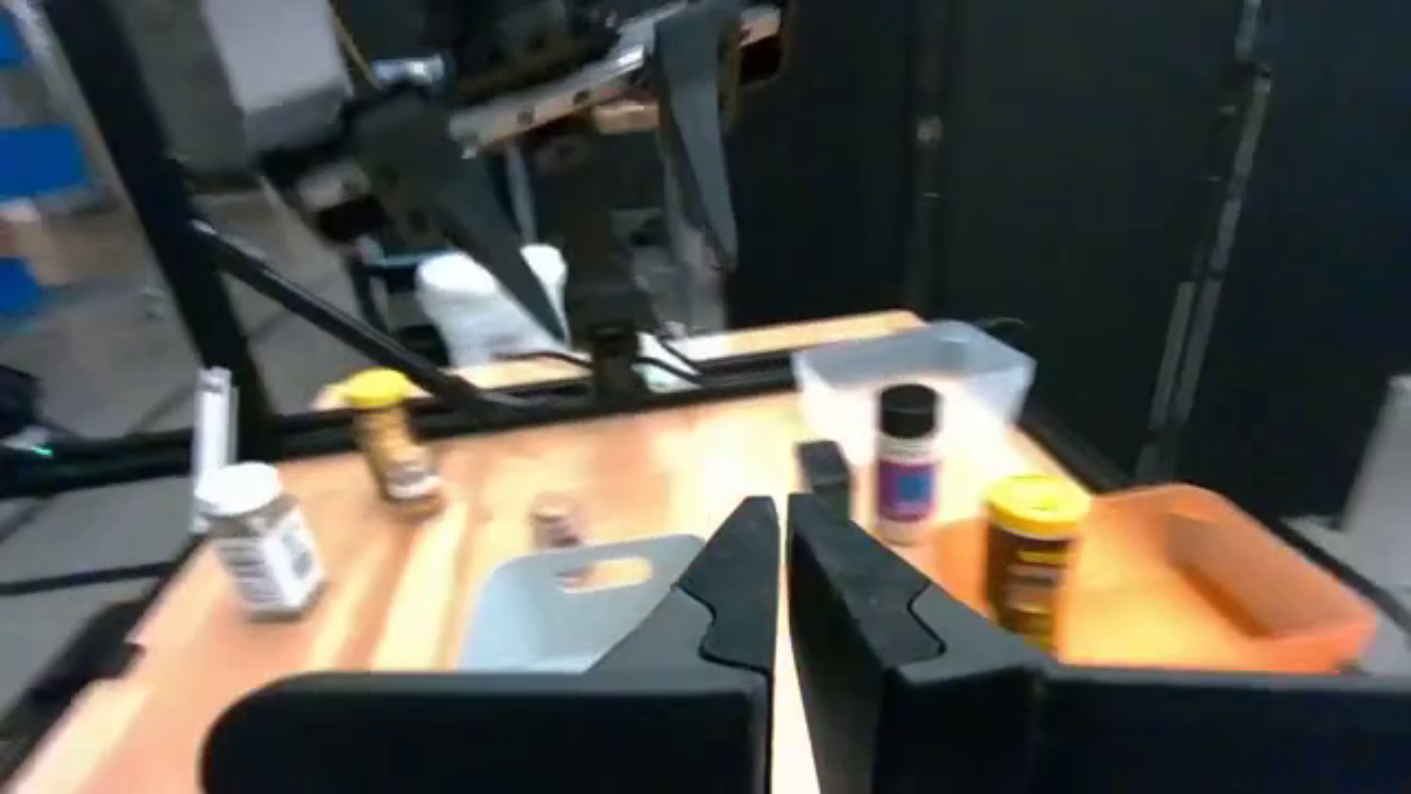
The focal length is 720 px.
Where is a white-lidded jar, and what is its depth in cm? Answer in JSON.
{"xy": [261, 539], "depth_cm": 47.3}
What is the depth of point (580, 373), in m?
0.818
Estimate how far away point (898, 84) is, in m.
1.299
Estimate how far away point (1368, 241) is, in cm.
141.4
